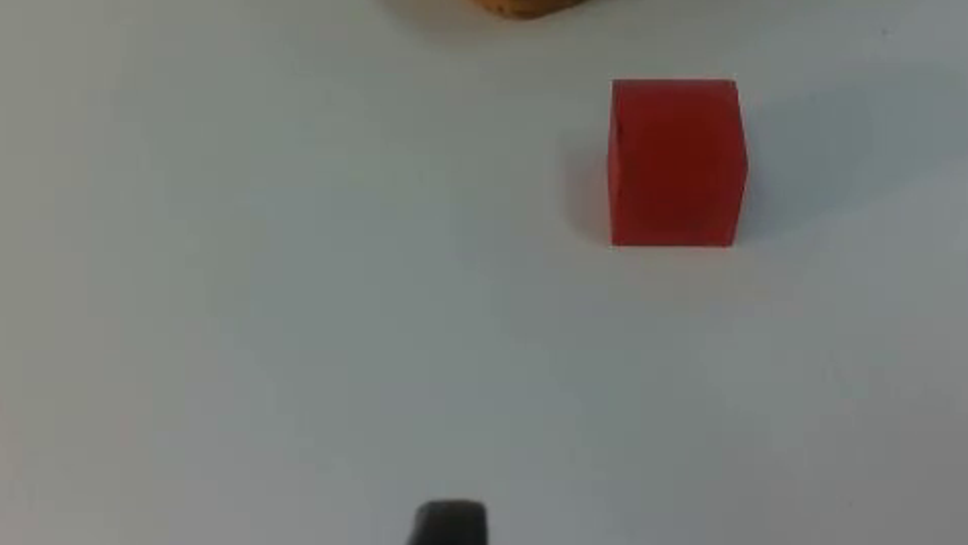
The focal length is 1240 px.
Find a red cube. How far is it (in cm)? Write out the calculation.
Position in the image: (678, 157)
Edges: (678, 82), (678, 245)
Span in pixels = 245 - 82 = 163 px
Physical span ~ 6.5 cm
Depth = focal length * physical span / span in pixels = 1240 * 6.5 / 163 = 49.4 cm
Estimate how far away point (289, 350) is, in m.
0.48
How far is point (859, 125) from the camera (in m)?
0.55
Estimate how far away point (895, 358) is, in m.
0.47
